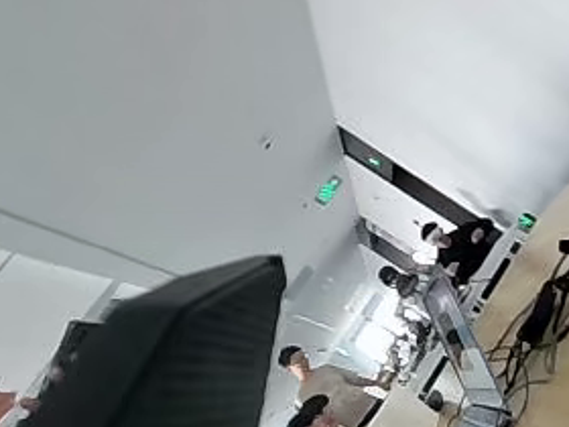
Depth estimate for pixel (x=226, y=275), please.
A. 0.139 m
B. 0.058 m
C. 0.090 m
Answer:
C. 0.090 m
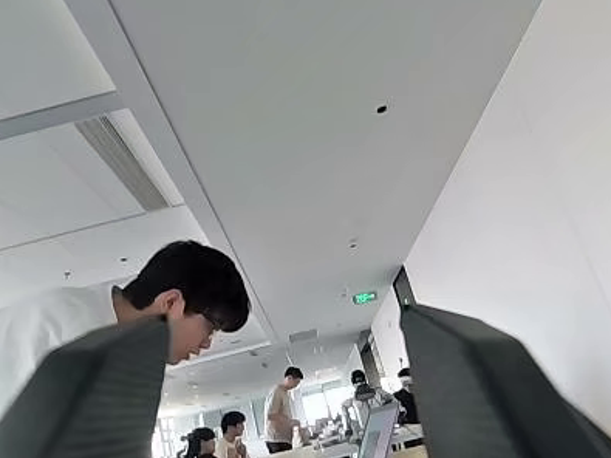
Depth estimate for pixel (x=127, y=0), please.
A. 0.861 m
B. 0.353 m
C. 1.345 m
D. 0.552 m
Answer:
C. 1.345 m
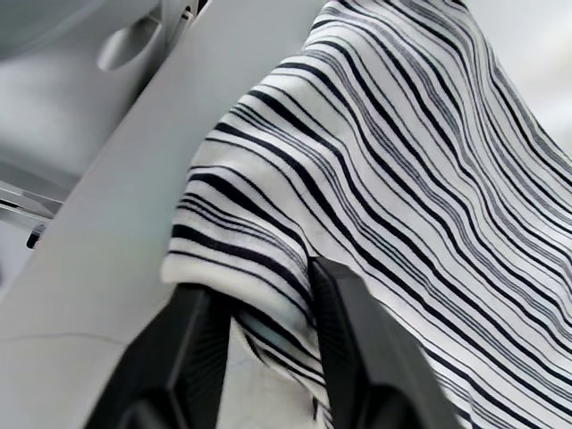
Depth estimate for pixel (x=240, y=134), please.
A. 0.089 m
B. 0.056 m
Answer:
A. 0.089 m
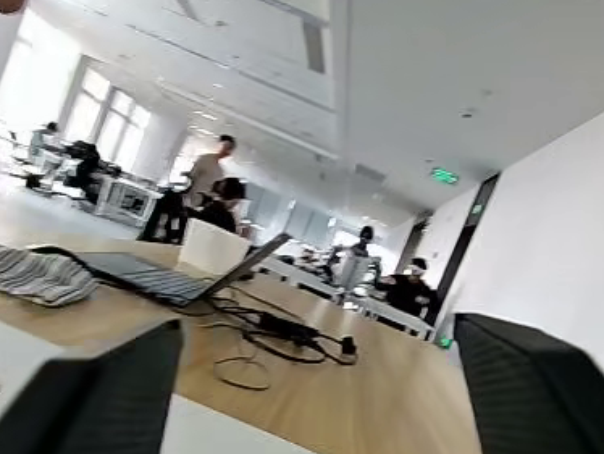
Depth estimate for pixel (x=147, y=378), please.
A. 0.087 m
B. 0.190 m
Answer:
A. 0.087 m
